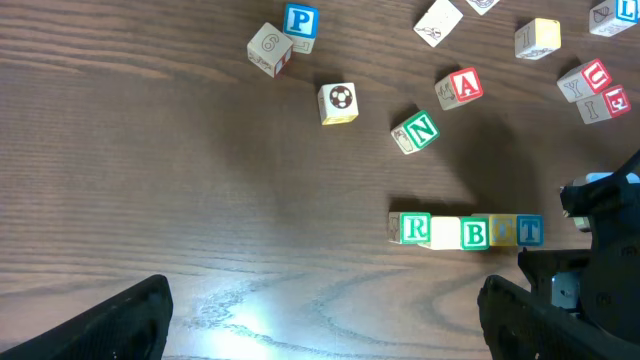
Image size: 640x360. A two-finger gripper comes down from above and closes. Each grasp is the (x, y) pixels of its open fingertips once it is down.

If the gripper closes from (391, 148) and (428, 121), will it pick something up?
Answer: Yes

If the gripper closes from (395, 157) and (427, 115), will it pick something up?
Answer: Yes

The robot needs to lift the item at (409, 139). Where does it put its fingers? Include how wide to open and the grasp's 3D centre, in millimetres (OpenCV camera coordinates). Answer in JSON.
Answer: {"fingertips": [[409, 107], [409, 163]], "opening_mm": 57, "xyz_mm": [88, -46, 328]}

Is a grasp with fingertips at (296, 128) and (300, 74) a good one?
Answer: No

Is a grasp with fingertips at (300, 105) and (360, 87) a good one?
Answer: Yes

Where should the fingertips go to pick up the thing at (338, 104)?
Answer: [[307, 109], [359, 106]]

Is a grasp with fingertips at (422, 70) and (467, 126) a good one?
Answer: Yes

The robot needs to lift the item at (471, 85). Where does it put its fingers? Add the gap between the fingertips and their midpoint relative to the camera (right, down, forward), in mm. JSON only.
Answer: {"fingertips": [[419, 90], [483, 102]], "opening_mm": 73, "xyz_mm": [136, -88, 339]}

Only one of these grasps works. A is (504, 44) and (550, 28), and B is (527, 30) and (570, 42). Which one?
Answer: A

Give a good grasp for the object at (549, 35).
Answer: [[514, 22], [545, 65]]

